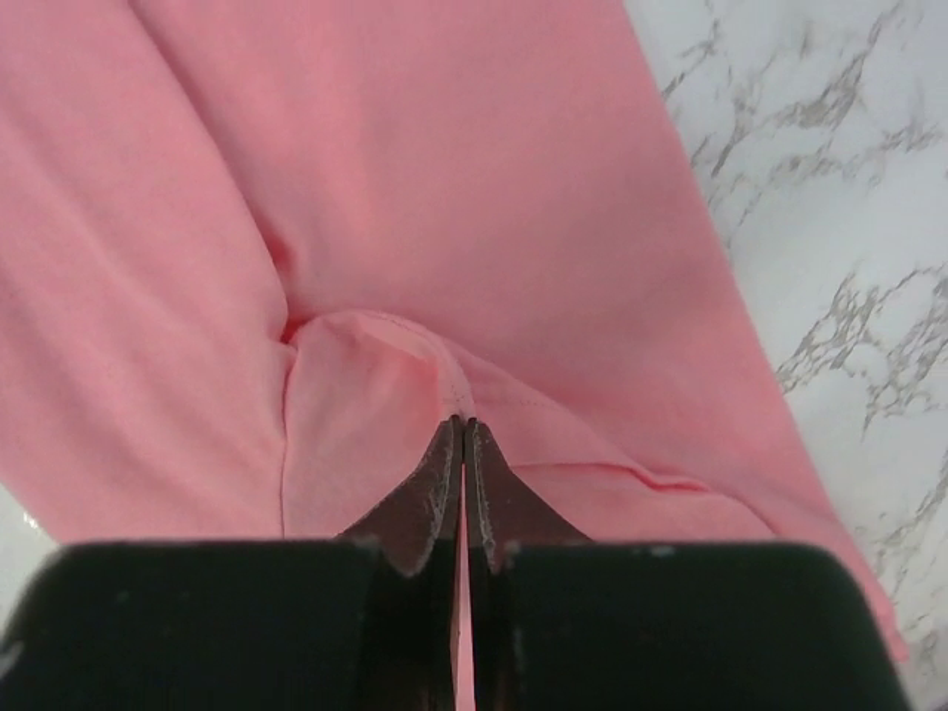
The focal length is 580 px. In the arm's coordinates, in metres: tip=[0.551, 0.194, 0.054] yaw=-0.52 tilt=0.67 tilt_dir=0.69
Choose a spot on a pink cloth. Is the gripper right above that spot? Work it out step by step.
Pink cloth: pixel (307, 230)
Where the gripper would land: (451, 420)
Gap right in the picture ≈ -0.034 m
Gap up in the picture ≈ 0.052 m
Picture right, in the arm's axes = (cos(yaw), sin(yaw)) = (cos(-0.52), sin(-0.52)) = (0.868, -0.497)
Picture up, in the arm's axes = (-sin(yaw), cos(yaw)) = (0.497, 0.868)
Move = gap right * picture right + gap up * picture up = -0.034 * (0.868, -0.497) + 0.052 * (0.497, 0.868) = (-0.004, 0.062) m
Goal = tip + move = (0.551, 0.194) + (-0.004, 0.062) = (0.547, 0.256) m
Length of the move = sqrt((-0.004)^2 + 0.062^2) = 0.062 m
Lined up (within 0.02 m)? 0.062 >= 0.02, so no
